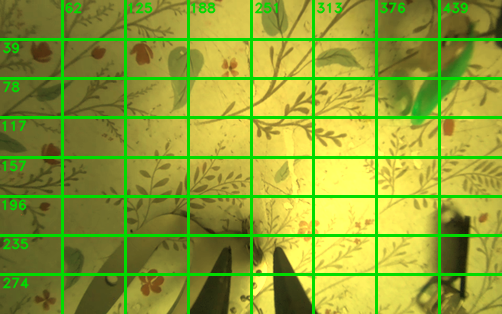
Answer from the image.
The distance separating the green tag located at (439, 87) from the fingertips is 11.8 cm.
